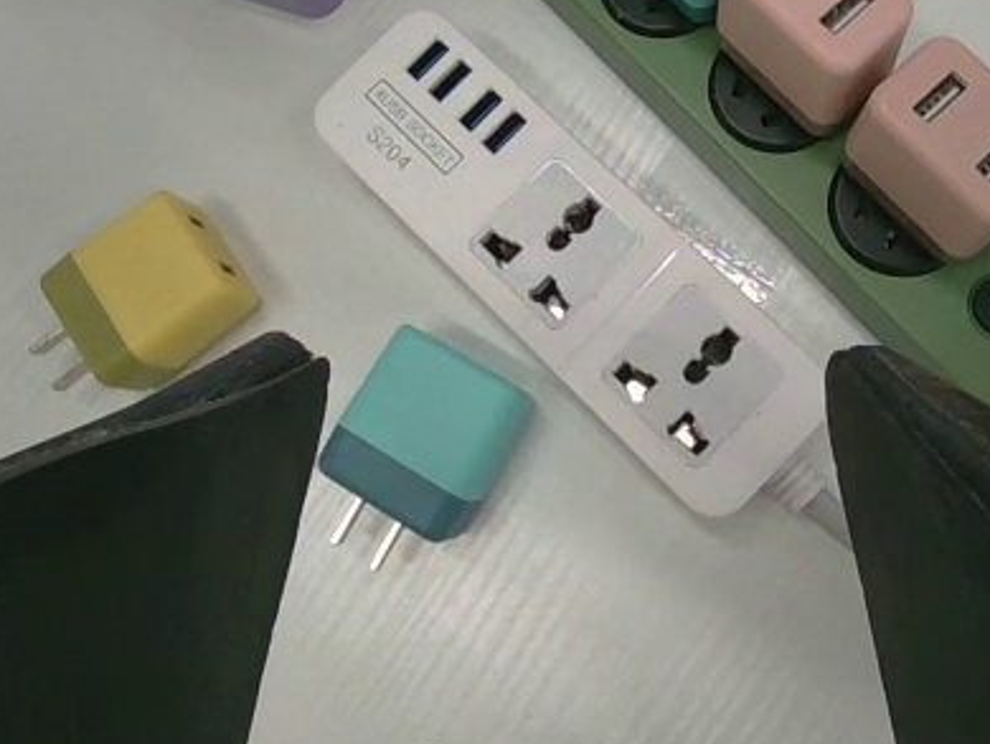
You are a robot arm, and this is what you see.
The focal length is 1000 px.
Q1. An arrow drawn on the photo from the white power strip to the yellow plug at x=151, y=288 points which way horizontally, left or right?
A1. left

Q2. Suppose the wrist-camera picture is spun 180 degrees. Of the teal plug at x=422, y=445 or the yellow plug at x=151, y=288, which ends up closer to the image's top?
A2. the teal plug

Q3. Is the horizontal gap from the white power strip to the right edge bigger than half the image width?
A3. no

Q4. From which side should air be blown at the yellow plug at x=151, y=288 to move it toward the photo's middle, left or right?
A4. left

